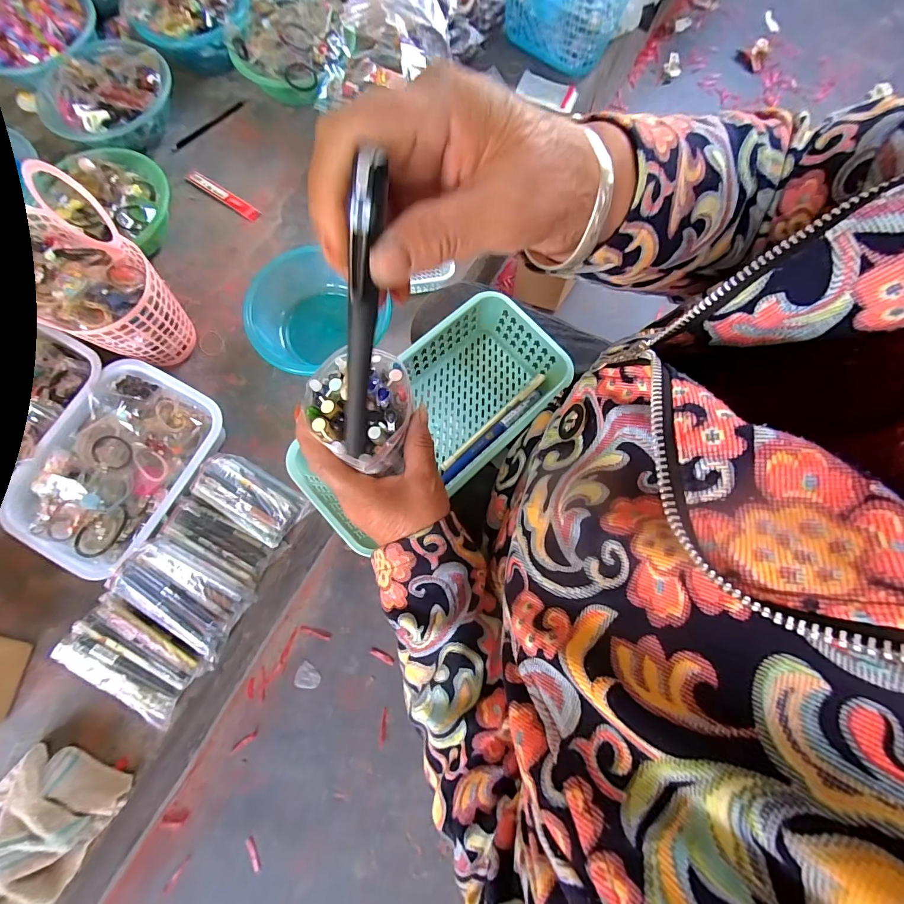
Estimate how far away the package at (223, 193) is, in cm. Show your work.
Edges: (187, 174), (258, 218)
True size across the line of sight ≈ 16.0 cm
Size in pixels = √((258 - 187)² + (218 - 174)²) = 84 px
Focal length ≈ 410 px
Distance from the camera = focal length × true size / size in pixels = 410 × 16.0 / 84 = 78.1 cm
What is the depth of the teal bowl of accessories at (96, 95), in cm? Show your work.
Edges: (35, 93), (171, 93)
True size across the line of sight ≈ 26.3 cm
Size in pixels = 171 - 35 = 136 px
Distance from the camera = focal length × true size / size in pixels = 410 × 26.3 / 136 = 79.3 cm
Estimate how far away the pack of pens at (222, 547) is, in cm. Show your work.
Edges: (170, 514), (264, 572)
True size across the line of sight ≈ 16.2 cm
Size in pixels = √((264 - 170)² + (572 - 514)²) = 110 px
Distance from the camera = focal length × true size / size in pixels = 410 × 16.2 / 110 = 60.4 cm
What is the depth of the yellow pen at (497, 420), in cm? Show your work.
Edges: (442, 472), (545, 377)
True size across the line of sight ≈ 14.1 cm
Size in pixels = √((545 - 442)² + (472 - 377)²) = 140 px
Distance from the camera = focal length × true size / size in pixels = 410 × 14.1 / 140 = 41.3 cm
